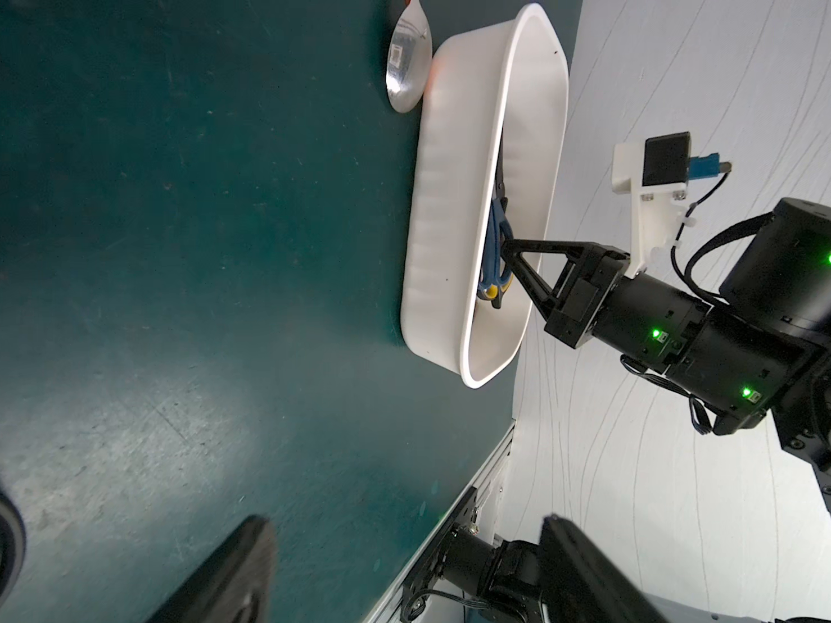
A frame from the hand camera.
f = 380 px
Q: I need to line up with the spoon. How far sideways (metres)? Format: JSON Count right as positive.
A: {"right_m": 0.002}
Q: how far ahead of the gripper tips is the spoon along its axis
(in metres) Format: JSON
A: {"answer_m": 0.205}
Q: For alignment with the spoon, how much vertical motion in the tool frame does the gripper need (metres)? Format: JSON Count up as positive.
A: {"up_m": 0.128}
